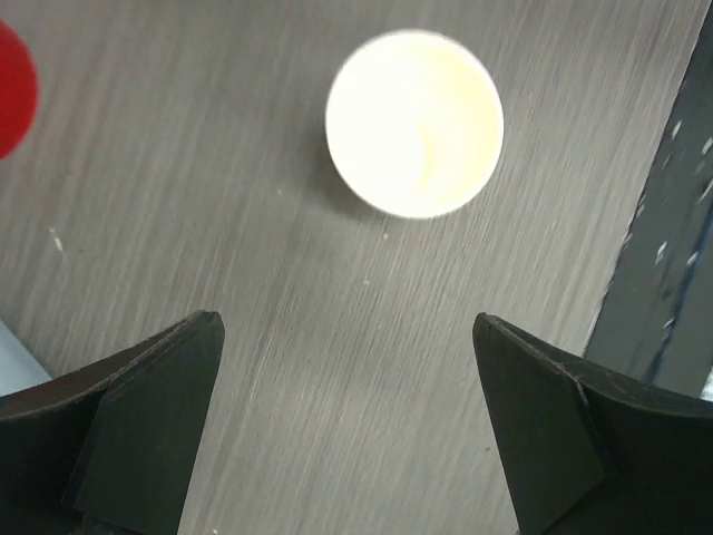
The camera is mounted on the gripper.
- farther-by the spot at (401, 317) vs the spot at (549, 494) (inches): 8
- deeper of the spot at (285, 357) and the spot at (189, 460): spot at (285, 357)
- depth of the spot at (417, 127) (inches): 11
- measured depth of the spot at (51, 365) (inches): 11
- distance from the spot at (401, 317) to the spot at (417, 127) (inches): 5
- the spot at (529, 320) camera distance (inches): 13
